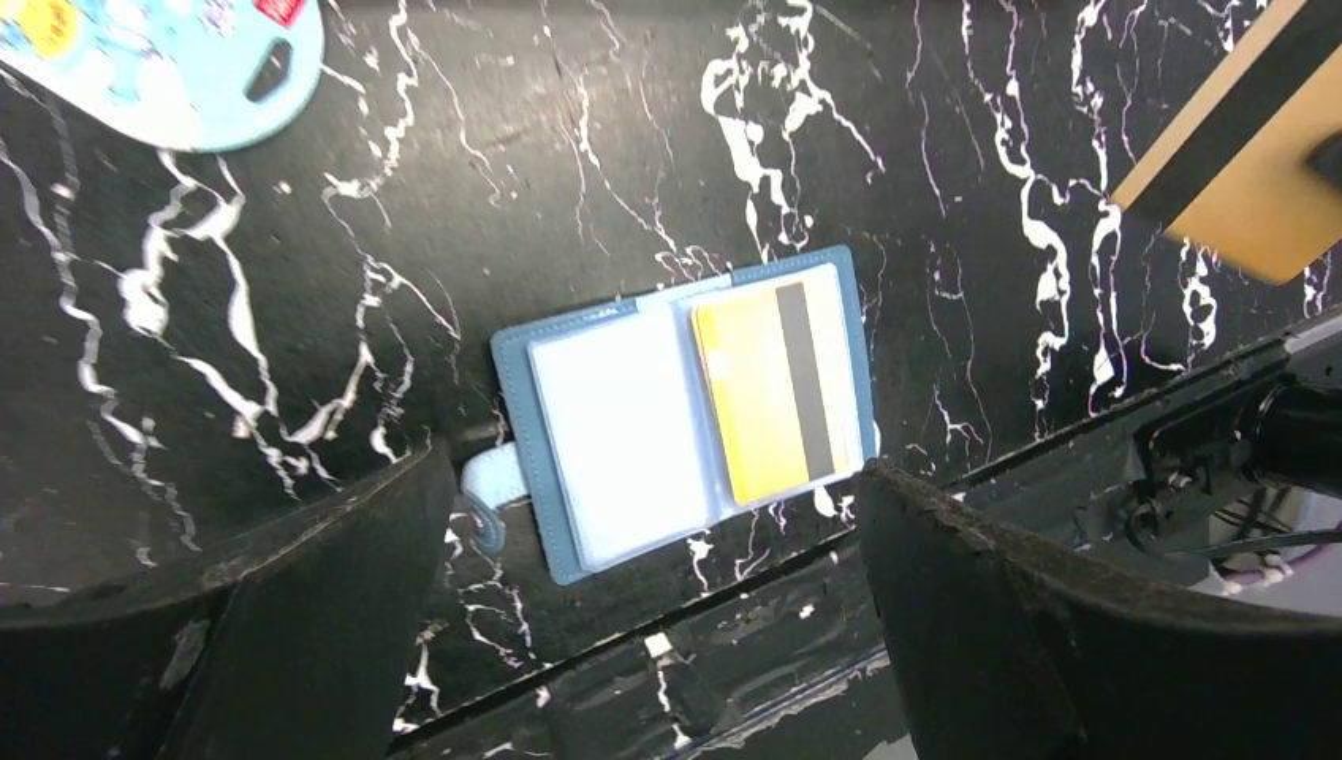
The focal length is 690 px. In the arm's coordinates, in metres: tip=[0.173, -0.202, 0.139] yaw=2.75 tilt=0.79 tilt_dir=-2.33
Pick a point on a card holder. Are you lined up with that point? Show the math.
Card holder: pixel (594, 420)
Going straight down, the gripper lands at: (553, 393)
Gap right in the image ≈ 0.015 m
Gap up in the image ≈ -0.011 m
Image right, in the arm's axes = (cos(yaw), sin(yaw)) = (cos(2.75), sin(2.75)) = (-0.924, 0.382)
Image up, in the arm's axes = (-sin(yaw), cos(yaw)) = (-0.382, -0.924)
Move = gap right × image right + gap up × image up = 0.015 × (-0.924, 0.382) + (-0.011) × (-0.382, -0.924) = (-0.010, 0.016) m
Goal = tip + move = (0.173, -0.202) + (-0.010, 0.016) = (0.163, -0.186) m
Distance to move = √((-0.010)² + 0.016²) = 0.019 m
Lined up (within 0.02 m)? 0.019 < 0.02, so yes
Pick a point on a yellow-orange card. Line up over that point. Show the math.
Yellow-orange card: pixel (757, 396)
Going straight down, the gripper lands at: (553, 393)
Gap right in the image ≈ 0.086 m
Gap up in the image ≈ -0.007 m
Image right, in the arm's axes = (cos(yaw), sin(yaw)) = (cos(2.75), sin(2.75)) = (-0.924, 0.382)
Image up, in the arm's axes = (-sin(yaw), cos(yaw)) = (-0.382, -0.924)
Move = gap right × image right + gap up × image up = 0.086 × (-0.924, 0.382) + (-0.007) × (-0.382, -0.924) = (-0.077, 0.039) m
Goal = tip + move = (0.173, -0.202) + (-0.077, 0.039) = (0.096, -0.163) m
Distance to move = √((-0.077)² + 0.039²) = 0.086 m
Lined up to begin with (within 0.02 m)? 0.086 ≥ 0.02, so no
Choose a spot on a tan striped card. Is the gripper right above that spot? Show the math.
Tan striped card: pixel (1251, 190)
Going straight down, the gripper lands at: (553, 393)
Gap right in the image ≈ 0.170 m
Gap up in the image ≈ 0.065 m
Image right, in the arm's axes = (cos(yaw), sin(yaw)) = (cos(2.75), sin(2.75)) = (-0.924, 0.382)
Image up, in the arm's axes = (-sin(yaw), cos(yaw)) = (-0.382, -0.924)
Move = gap right × image right + gap up × image up = 0.170 × (-0.924, 0.382) + 0.065 × (-0.382, -0.924) = (-0.182, 0.005) m
Goal = tip + move = (0.173, -0.202) + (-0.182, 0.005) = (-0.009, -0.197) m
Distance to move = √((-0.182)² + 0.005²) = 0.182 m
Lined up (within 0.02 m)? 0.182 ≥ 0.02, so no
